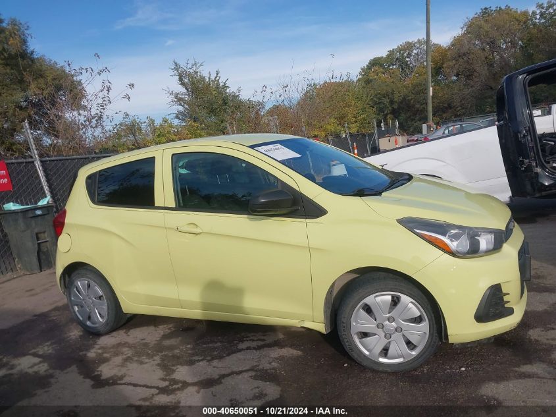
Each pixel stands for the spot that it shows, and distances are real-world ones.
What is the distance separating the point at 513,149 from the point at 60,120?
945 cm

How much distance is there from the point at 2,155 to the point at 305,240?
32.8 ft

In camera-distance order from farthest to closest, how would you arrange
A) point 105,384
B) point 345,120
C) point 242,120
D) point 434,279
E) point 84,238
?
1. point 345,120
2. point 242,120
3. point 84,238
4. point 105,384
5. point 434,279

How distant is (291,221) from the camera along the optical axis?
11.3ft

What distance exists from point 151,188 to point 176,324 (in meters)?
1.48

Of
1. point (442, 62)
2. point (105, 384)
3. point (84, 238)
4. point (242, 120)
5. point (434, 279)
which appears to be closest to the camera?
point (434, 279)

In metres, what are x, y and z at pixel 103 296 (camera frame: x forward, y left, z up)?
(4.46, 1.64, -0.82)

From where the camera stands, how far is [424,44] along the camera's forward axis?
7331 centimetres

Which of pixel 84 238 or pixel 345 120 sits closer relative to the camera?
pixel 84 238

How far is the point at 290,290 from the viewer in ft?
11.5

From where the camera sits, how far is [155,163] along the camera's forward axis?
163 inches

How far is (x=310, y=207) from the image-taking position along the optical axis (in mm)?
3408

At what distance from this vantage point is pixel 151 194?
13.5 ft

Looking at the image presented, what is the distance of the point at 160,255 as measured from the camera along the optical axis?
158 inches

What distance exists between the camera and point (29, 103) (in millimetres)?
15961

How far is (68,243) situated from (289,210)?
241 cm

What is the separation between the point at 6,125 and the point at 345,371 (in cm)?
1643

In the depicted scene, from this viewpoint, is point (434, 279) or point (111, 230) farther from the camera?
point (111, 230)

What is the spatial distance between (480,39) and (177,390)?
156ft

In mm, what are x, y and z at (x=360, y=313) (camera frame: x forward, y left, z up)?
(3262, -570, -724)

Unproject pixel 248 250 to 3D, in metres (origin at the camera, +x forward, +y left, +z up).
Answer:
(3.60, 0.22, -0.31)

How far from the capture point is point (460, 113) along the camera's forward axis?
48750 millimetres

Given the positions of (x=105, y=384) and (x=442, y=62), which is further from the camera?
(x=442, y=62)
